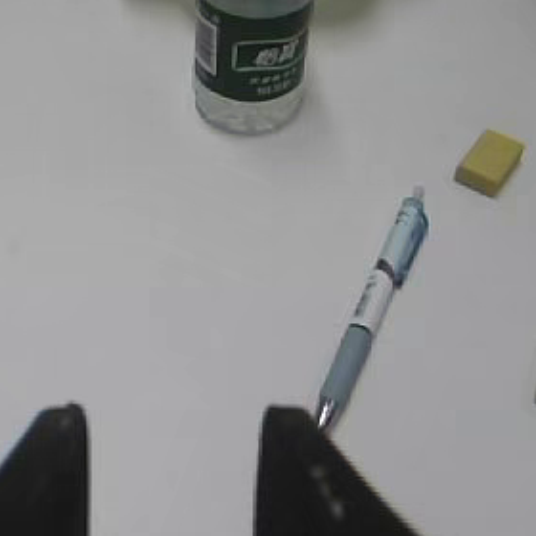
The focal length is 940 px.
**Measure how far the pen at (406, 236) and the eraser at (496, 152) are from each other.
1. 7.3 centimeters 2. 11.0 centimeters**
1

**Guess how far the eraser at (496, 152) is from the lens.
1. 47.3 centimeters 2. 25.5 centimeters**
1

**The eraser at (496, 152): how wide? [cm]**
2.3 centimeters

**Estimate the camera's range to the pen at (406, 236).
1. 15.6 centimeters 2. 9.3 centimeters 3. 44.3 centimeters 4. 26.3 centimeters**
3

